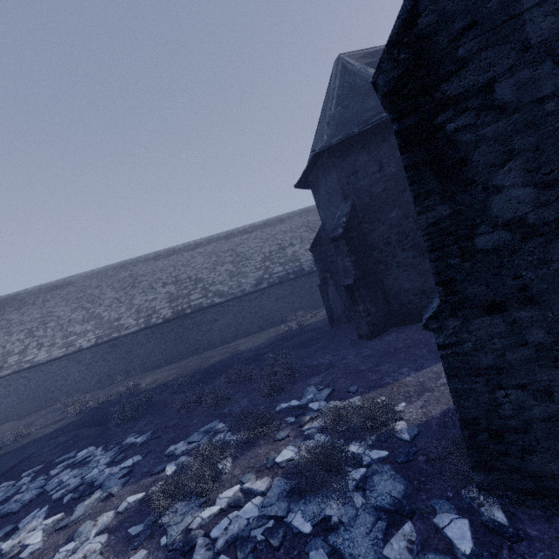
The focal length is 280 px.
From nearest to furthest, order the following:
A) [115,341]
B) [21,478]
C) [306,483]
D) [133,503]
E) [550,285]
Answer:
1. [550,285]
2. [306,483]
3. [133,503]
4. [21,478]
5. [115,341]

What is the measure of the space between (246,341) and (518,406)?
15624mm

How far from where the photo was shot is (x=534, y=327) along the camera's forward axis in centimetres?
280

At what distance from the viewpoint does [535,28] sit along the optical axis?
2436 mm

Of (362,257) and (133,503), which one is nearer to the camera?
(133,503)

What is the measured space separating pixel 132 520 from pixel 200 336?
15.4 meters

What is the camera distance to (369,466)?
4273 mm

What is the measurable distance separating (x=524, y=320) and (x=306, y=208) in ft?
87.7

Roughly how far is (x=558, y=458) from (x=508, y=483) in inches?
23.3

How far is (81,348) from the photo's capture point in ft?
60.9

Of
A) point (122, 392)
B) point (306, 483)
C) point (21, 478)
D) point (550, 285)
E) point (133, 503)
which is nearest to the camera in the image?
point (550, 285)

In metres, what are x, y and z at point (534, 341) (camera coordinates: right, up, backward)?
(2.58, -0.62, -2.82)

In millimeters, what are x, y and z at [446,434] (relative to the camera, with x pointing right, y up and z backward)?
(2443, -2264, -4082)

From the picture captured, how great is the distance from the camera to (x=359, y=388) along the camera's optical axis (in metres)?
6.95

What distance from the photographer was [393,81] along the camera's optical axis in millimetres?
2990

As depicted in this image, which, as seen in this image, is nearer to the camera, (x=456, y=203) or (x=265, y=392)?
(x=456, y=203)

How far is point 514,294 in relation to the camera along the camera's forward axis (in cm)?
283

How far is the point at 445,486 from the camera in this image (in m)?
3.63

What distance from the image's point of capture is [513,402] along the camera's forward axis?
2.98 m

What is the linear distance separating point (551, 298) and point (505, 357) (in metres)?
0.73

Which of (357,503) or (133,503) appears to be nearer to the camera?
(357,503)

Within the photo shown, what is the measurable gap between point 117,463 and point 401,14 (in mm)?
10225

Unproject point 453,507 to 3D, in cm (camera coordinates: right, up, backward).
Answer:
(205, -267, -328)
